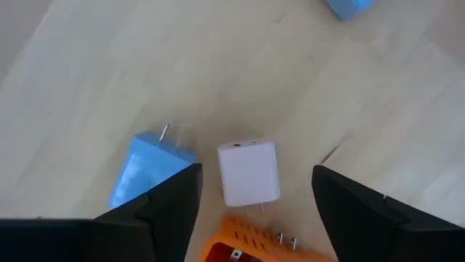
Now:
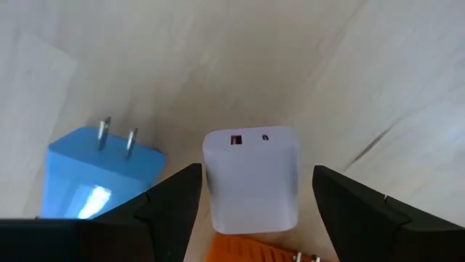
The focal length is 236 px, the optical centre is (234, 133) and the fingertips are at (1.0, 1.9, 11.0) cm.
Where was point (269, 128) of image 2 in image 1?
[258, 138]
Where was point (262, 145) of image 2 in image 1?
[252, 147]
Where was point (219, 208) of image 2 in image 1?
[228, 190]
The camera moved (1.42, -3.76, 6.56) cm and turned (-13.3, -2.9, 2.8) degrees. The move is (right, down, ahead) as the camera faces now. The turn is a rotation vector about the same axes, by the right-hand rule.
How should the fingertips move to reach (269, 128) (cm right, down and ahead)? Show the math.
In image 1: (258, 138)
Lens distortion: small
Without the rotation = (258, 138) rotated by (13.3, 2.9, -2.8) degrees = (270, 81)
Shift in y = 81 - 128 = -47 px
Pixels from centre = 81 - 133 = -52 px
Depth = (focal length * move down - pixels from centre * move ahead) / shift = (236 * (-3.76) - (-52) * 6.56) / (-47) = (-887.36 - (-341.12)) / (-47) = -546.24 / (-47) = 11.6 cm
Right of the camera = (x - centre x) * depth / focal length = (269 - 234) * 11.6 / 236 = 1.7 cm
Down from the camera = (y - centre y) * depth / focal length = (128 - 133) * 11.6 / 236 = -0.2 cm
From the fingertips = (right, down, depth) - fingertips = (1.7, -0.2, 11.6) - (1.0, 1.9, 11.0) = (0.7, -2.1, 0.6) cm
If I closed now, would that point be between the fingertips? no
